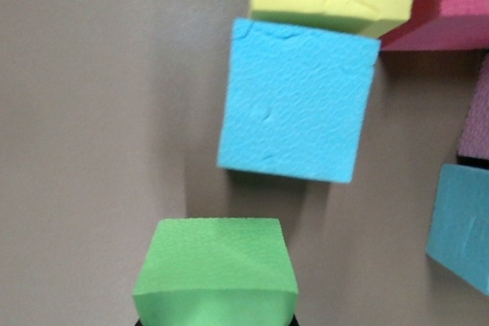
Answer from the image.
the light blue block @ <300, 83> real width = 6 cm
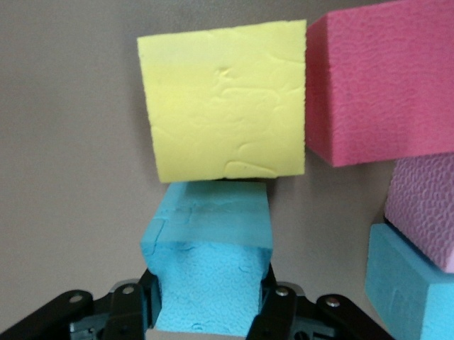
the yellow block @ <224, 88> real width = 6 cm
